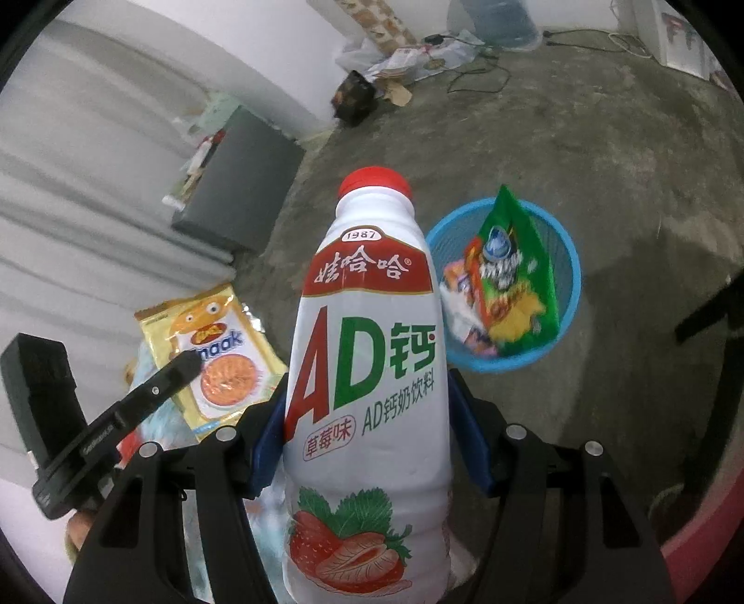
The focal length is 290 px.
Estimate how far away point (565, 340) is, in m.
0.454
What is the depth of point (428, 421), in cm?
7.9
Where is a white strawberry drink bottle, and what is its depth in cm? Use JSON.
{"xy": [368, 466], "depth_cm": 6.9}
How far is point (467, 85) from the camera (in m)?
0.744
